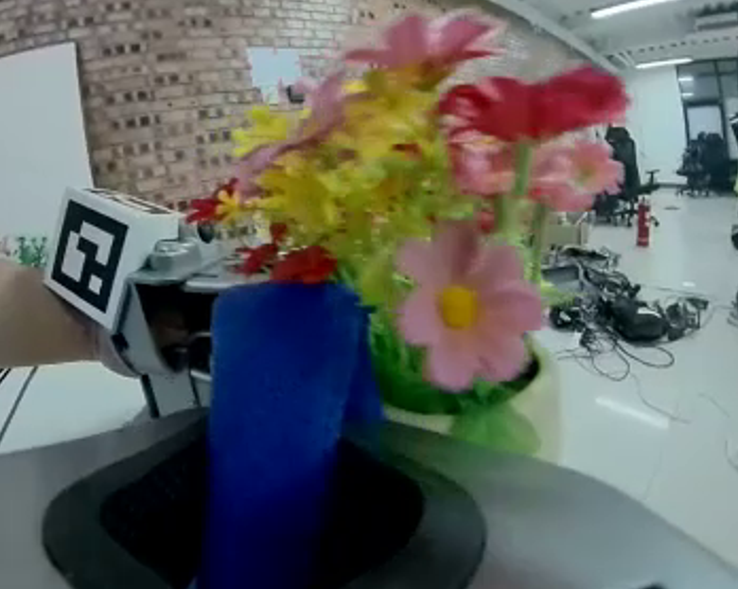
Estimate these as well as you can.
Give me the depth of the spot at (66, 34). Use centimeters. 70 cm.
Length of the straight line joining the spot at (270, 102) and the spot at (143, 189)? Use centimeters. 79 cm.
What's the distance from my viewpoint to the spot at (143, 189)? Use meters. 1.12 m.
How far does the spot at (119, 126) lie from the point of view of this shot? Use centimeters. 98 cm.
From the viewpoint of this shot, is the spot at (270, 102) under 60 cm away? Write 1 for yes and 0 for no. 0
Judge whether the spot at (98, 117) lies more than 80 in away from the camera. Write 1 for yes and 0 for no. 0
